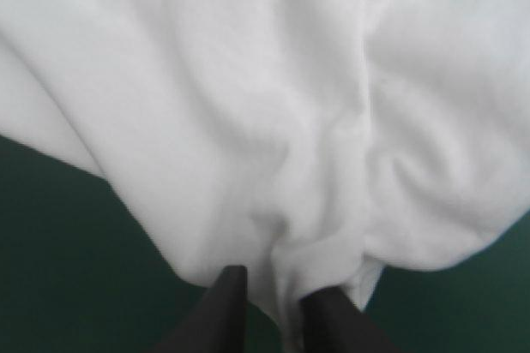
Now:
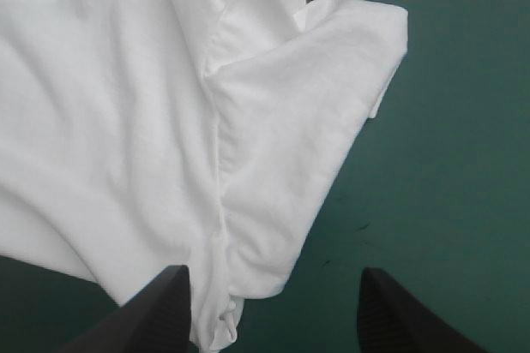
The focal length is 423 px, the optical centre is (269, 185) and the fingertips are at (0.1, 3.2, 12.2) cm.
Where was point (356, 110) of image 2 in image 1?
out of view
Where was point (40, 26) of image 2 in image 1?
out of view
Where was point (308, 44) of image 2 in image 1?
out of view
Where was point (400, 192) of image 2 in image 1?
out of view
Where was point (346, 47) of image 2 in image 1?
out of view
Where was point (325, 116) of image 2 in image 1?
out of view
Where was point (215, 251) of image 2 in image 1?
[343, 156]
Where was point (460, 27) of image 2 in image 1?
out of view
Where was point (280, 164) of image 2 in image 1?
out of view
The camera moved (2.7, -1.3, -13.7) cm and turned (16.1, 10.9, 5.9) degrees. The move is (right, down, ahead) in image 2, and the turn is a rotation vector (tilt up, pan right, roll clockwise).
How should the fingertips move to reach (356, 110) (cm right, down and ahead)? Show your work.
Match in image 1: out of view, so can't triangulate
Depth ≈ 24.0 cm
Right of the camera = (x - centre x) × depth / focal length = (356 - 269) × 24.0 / 423 = 4.9 cm
Down from the camera = (y - centre y) × depth / focal length = (110 - 185) × 24.0 / 423 = -4.3 cm
From the fingertips = (right, down, depth) - fingertips = (4.9, -4.3, 24.0) - (0.1, 3.2, 12.2) = (4.8, -7.5, 11.8) cm
Would closing now pinch that exact spot? no
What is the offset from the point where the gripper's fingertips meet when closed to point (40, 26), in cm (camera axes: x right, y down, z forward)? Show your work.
Match in image 1: out of view, so can't triangulate
Depth ≈ 26.2 cm
Right of the camera ≈ -14.0 cm
Down from the camera ≈ -9.8 cm
From the fingertips = (right, down, depth) - fingertips = (-14.0, -9.8, 26.2) - (0.1, 3.2, 12.2) = (-14.1, -13.0, 14.0) cm
Would closing now pinch that exact spot? no
